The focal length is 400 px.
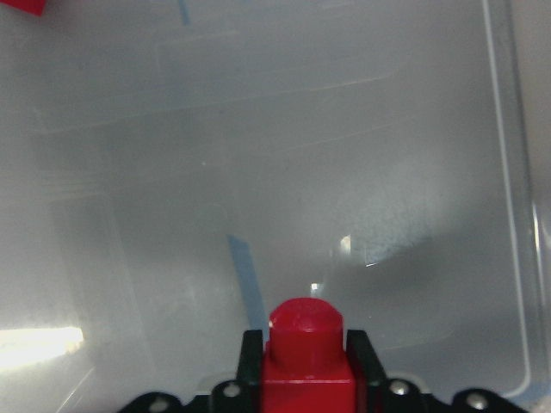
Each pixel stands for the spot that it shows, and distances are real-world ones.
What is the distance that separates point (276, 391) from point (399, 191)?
0.394 ft

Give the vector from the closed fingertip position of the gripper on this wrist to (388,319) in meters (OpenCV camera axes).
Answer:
(0.048, 0.003, 0.056)

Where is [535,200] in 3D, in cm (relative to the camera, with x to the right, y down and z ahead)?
(13.6, -0.3, 21.1)

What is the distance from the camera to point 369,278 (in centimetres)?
21.3

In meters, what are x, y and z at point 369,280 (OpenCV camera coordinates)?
(0.048, 0.040, 0.213)

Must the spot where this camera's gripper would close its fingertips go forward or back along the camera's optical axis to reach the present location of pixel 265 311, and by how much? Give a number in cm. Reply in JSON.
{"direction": "forward", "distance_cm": 5.2}

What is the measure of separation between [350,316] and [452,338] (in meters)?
0.06

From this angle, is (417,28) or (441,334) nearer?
(417,28)

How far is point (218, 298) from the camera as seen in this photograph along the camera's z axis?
0.21 metres

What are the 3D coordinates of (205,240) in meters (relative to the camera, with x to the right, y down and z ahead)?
(-0.038, 0.018, 0.206)

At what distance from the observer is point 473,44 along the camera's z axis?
0.649ft

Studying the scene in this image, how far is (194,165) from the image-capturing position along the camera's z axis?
0.20 metres

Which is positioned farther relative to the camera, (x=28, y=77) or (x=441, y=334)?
(x=441, y=334)

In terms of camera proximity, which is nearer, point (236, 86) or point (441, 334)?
point (236, 86)

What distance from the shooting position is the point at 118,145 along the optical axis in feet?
0.65

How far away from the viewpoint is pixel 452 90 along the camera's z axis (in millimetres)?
201

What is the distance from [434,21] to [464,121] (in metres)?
0.05

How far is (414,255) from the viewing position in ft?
0.70

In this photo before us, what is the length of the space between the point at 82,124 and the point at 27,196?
4.6cm

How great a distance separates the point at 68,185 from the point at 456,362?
8.99 inches

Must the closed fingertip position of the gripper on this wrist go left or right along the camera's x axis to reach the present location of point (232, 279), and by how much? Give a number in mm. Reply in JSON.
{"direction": "left", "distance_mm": 36}

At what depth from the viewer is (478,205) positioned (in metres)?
0.21

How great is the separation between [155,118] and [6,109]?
0.07 m

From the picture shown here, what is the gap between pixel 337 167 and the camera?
0.668 feet

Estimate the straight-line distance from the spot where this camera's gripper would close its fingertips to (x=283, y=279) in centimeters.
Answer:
5.5
